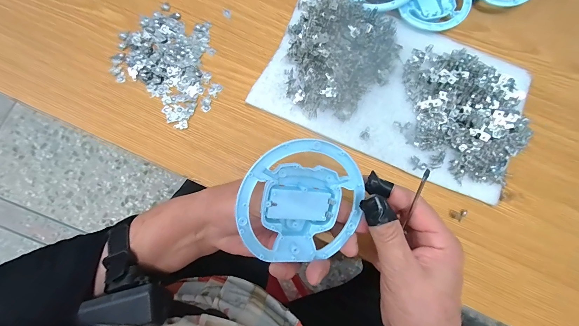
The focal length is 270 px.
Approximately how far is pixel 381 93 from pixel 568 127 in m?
0.245

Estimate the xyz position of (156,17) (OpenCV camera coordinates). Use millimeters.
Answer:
(-171, -187, 349)

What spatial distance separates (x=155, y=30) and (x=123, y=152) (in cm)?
88.1

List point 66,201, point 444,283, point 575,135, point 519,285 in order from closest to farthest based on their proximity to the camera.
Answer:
point 444,283
point 519,285
point 575,135
point 66,201

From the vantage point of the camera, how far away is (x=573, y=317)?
291 millimetres

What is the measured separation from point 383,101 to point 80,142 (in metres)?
1.231

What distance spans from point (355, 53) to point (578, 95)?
0.296 m

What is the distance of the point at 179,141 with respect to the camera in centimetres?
31.4

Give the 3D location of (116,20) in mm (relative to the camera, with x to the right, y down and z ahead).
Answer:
(-222, -183, 349)

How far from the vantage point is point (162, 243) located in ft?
0.828

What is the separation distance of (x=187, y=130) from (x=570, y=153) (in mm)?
469

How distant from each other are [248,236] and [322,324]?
1.181 ft

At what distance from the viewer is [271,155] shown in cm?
19.6

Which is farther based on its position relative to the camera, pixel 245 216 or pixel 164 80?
pixel 164 80

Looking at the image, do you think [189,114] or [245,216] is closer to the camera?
[245,216]

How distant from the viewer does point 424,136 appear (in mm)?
313

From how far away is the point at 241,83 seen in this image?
0.331 m

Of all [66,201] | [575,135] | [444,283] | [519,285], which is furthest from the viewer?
[66,201]

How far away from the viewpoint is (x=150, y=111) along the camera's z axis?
0.317 m

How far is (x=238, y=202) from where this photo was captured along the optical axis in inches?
7.73

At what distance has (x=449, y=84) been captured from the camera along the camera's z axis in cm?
31.1

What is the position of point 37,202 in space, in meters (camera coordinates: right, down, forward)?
(-0.981, 0.155, 1.056)

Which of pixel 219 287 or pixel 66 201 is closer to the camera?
pixel 219 287
